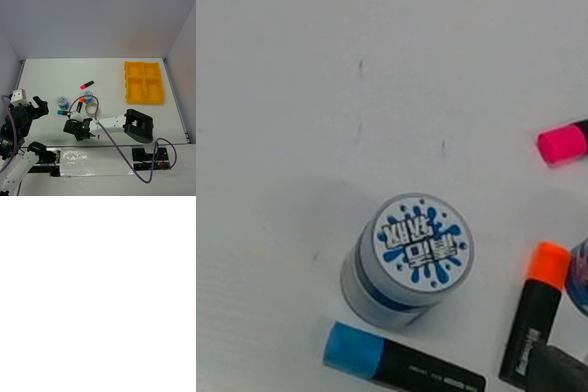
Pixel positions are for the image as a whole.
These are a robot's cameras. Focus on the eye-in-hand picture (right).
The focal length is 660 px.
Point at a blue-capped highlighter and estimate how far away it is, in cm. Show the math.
Location: (403, 366)
Endpoints: (397, 390), (411, 348)
Size in the image = sqrt((411 - 397)**2 + (390 - 348)**2) = 44 px
Actual size ~ 2.7 cm
Depth = focal length * actual size / size in the image = 660 * 2.7 / 44 = 40.5 cm
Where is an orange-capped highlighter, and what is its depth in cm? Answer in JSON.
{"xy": [536, 312], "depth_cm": 44.3}
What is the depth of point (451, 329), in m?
0.438
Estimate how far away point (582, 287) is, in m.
0.457
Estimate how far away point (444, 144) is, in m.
0.487
